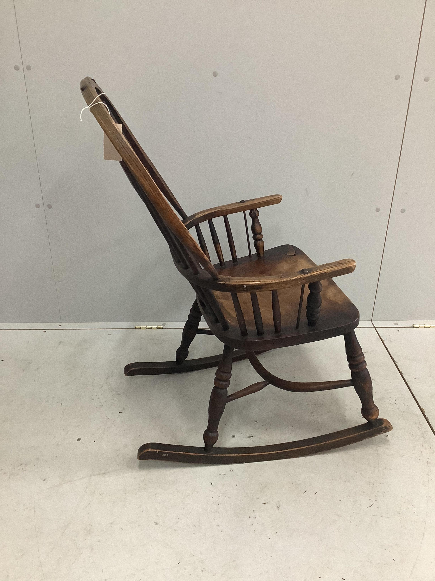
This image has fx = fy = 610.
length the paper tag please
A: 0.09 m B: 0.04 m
A
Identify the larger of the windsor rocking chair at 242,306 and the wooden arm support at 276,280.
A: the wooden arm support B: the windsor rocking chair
B
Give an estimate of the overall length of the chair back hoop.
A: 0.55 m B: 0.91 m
A
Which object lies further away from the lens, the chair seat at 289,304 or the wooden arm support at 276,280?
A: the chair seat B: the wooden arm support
A
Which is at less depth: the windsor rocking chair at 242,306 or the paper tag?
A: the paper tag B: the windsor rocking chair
A
